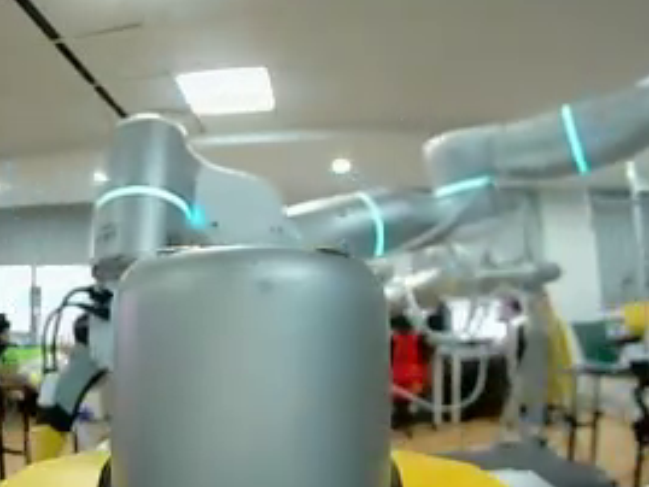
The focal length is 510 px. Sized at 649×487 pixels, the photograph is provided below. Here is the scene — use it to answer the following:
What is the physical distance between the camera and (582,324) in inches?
94.39

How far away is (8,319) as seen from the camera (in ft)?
14.932

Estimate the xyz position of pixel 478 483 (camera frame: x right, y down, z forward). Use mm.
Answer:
(30, 45, 87)

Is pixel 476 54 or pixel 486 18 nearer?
pixel 486 18

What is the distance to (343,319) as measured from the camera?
3.18 inches

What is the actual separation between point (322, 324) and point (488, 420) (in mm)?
4730

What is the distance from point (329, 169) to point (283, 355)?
15.942 feet

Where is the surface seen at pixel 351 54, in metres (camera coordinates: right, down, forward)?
(0.186, -1.183, 3.056)

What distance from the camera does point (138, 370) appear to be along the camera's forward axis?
0.076 m

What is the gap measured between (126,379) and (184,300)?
0.018 meters

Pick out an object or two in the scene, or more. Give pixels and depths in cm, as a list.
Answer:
- probe (249, 439): 7.1 cm

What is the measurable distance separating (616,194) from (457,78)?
272.7 cm

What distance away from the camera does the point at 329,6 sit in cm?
254.9

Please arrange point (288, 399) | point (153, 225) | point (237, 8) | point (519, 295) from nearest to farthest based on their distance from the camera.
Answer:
point (288, 399)
point (153, 225)
point (519, 295)
point (237, 8)

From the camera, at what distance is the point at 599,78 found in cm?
330.9

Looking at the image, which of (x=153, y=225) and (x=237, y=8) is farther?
(x=237, y=8)

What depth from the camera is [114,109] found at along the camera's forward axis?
3.472 meters

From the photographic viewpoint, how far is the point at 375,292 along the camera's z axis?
89mm
